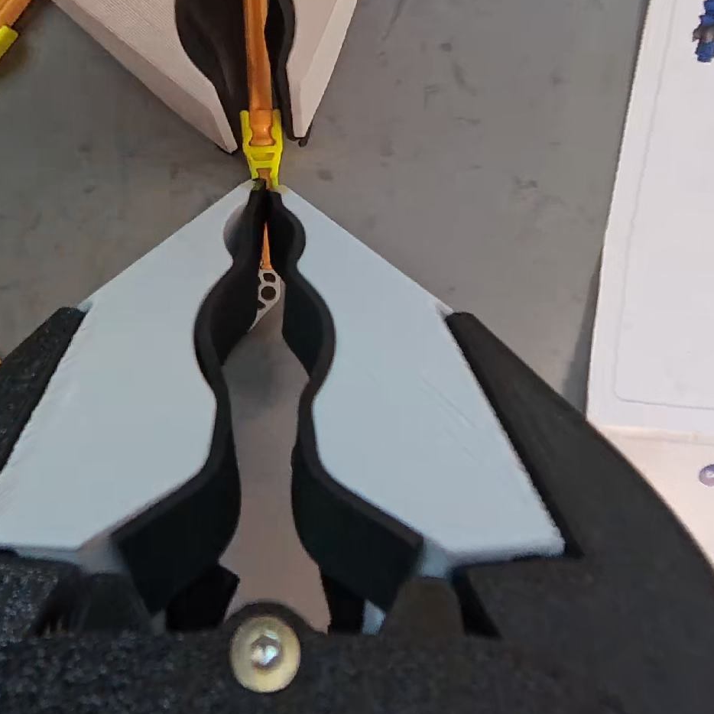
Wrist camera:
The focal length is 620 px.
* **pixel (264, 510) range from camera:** 178 millimetres
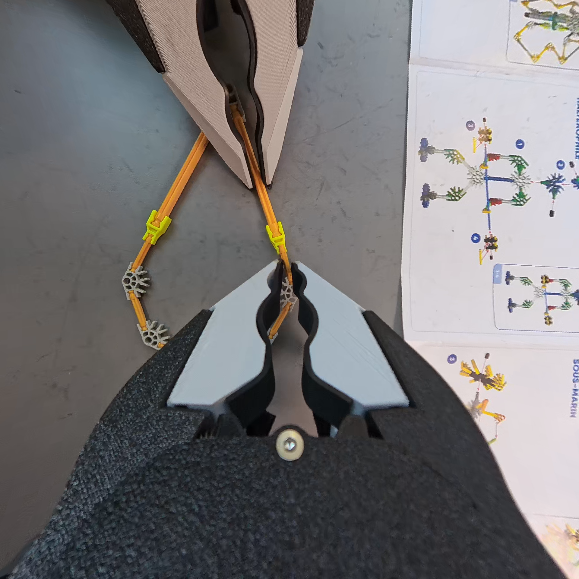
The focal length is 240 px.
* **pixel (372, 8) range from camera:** 165 millimetres
